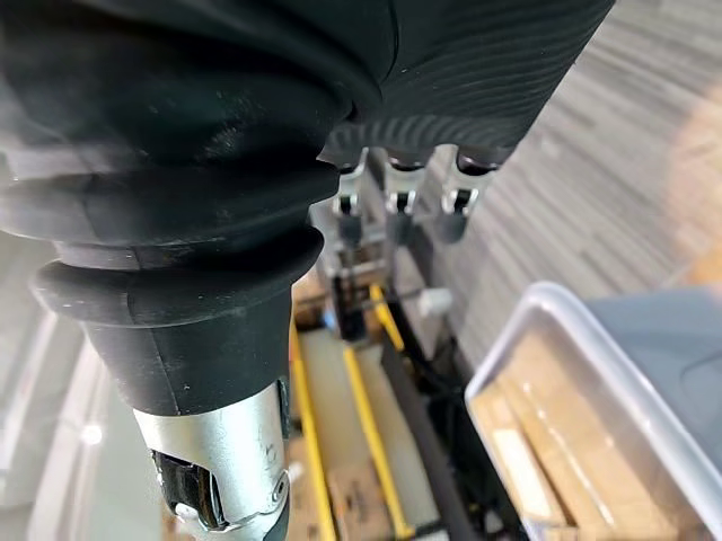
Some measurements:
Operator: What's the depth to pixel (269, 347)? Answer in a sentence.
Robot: In camera coordinates, pixel (269, 347) has a depth of 7.8 cm.
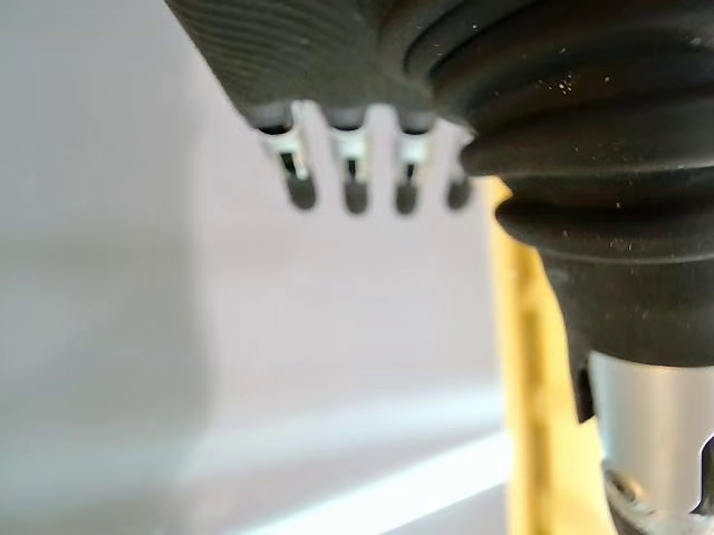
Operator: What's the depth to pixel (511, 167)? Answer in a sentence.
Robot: In camera coordinates, pixel (511, 167) has a depth of 6.7 cm.
